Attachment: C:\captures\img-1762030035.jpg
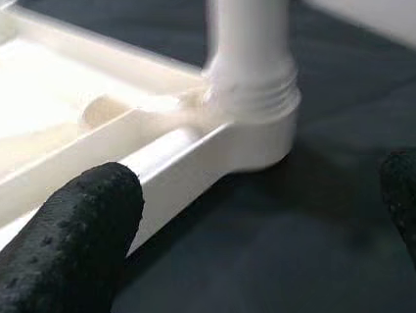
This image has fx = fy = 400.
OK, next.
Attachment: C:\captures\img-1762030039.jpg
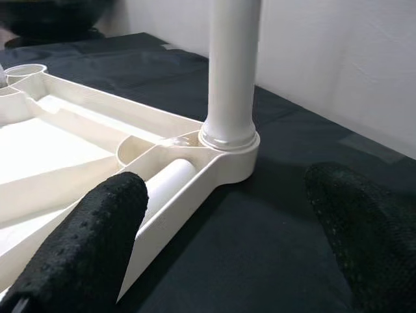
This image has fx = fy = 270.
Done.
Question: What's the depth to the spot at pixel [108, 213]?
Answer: 70 millimetres.

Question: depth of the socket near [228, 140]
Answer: 241 millimetres.

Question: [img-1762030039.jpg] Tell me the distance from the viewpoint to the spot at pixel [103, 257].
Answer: 65 millimetres.

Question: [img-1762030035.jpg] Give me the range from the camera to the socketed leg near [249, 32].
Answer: 212 millimetres.

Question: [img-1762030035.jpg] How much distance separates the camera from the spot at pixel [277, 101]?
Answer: 232 millimetres.

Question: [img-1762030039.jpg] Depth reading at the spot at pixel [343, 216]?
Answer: 79 millimetres.

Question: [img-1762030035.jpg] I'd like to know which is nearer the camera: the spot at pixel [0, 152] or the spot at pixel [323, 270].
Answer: The spot at pixel [323, 270].

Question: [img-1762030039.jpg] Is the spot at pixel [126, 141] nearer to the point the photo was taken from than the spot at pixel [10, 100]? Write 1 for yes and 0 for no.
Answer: 1

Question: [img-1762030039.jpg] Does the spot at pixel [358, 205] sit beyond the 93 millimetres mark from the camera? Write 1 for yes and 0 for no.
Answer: 0

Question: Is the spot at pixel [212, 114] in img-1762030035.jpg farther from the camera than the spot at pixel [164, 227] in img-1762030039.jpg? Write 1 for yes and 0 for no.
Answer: 1

